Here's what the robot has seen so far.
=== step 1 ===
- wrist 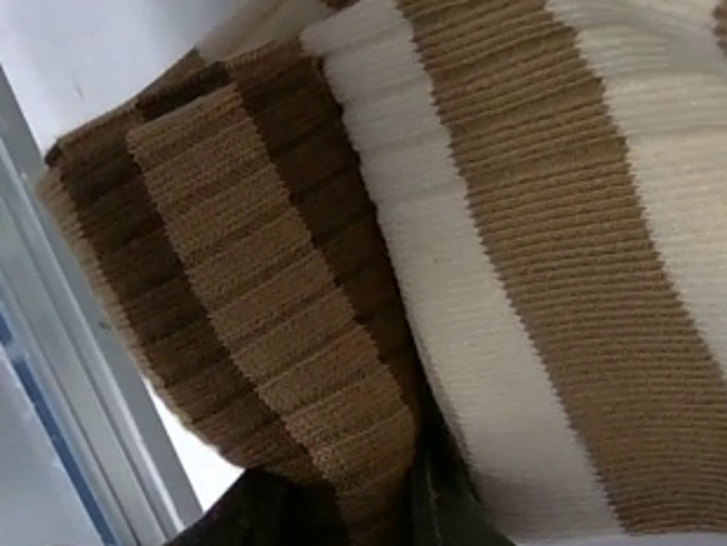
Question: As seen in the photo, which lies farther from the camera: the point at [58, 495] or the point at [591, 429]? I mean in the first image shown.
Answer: the point at [58, 495]

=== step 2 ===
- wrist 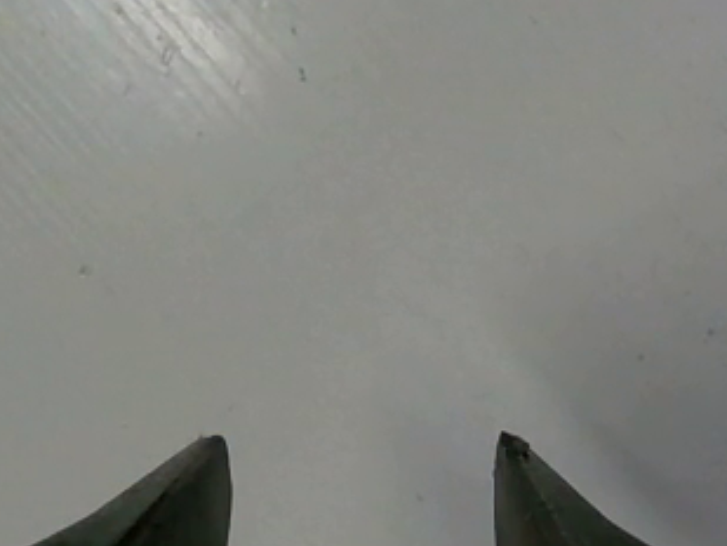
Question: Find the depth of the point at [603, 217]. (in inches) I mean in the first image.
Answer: approximately 3.9 in

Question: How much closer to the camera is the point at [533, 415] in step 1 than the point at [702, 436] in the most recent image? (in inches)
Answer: 4.3 in

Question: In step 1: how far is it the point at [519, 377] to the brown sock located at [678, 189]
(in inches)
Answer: approximately 1.4 in

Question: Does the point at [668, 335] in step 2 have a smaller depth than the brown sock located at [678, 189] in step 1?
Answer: no

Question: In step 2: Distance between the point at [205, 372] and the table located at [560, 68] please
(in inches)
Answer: approximately 4.7 in

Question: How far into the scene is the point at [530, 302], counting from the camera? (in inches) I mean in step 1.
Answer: approximately 4.3 in

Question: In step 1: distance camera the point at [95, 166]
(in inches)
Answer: approximately 4.6 in

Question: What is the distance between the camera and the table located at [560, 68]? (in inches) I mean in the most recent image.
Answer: approximately 8.4 in

